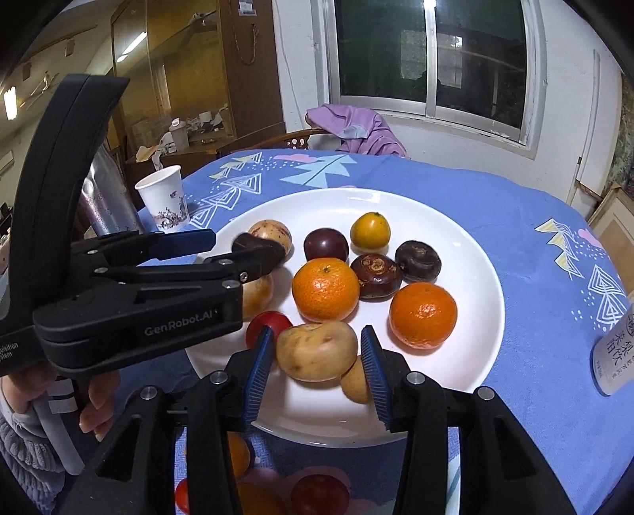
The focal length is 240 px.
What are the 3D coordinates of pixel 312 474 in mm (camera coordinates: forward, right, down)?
(97, -3, 110)

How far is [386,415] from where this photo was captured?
0.065 metres

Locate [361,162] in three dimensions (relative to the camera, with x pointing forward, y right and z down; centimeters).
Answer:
(40.4, 7.8, -19.3)

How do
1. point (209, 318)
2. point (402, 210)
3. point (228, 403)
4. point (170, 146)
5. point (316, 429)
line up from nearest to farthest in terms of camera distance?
point (228, 403)
point (209, 318)
point (316, 429)
point (402, 210)
point (170, 146)

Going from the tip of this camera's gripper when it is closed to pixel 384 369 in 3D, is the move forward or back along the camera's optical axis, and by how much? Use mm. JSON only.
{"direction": "back", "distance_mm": 47}

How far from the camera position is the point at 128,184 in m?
1.330

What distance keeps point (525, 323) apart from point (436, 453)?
203 millimetres

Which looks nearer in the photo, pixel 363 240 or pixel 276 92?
pixel 363 240

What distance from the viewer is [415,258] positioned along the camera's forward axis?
19.1cm

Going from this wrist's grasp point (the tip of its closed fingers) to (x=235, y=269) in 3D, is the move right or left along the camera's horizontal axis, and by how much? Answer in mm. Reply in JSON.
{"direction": "left", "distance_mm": 41}

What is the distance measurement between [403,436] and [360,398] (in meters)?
0.031

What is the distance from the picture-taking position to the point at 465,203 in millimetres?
303

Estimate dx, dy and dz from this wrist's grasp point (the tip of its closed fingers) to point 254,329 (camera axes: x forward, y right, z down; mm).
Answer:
(15, -40, 0)

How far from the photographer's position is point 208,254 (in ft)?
0.689

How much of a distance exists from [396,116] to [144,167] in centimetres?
150.4

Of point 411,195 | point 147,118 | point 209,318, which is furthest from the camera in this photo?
point 147,118

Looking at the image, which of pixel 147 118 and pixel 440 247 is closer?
pixel 440 247

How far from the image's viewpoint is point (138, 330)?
6.3 cm

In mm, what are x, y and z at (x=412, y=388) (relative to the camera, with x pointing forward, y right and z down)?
(68, 30, 38)

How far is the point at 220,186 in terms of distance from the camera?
1.301ft

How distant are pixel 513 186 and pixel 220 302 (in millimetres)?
525

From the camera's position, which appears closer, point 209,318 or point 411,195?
point 209,318

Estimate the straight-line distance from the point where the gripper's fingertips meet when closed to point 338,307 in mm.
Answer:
33

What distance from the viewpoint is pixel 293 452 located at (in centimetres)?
11.9

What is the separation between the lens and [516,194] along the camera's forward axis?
0.324 m

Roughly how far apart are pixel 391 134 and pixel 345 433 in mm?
995

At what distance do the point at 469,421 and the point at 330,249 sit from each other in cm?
15.9
